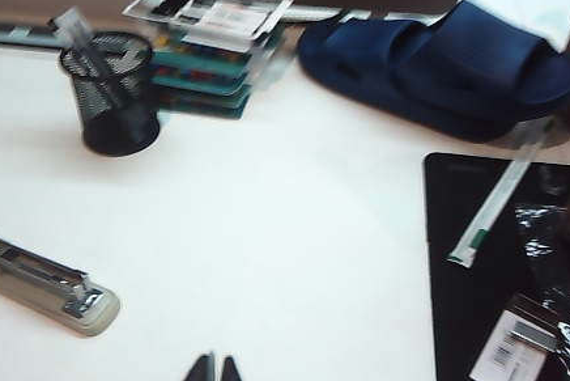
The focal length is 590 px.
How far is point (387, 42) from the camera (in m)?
0.655
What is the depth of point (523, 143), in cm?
62.6
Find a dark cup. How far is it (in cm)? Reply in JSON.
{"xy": [117, 109], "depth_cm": 59.1}
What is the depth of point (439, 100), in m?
0.620
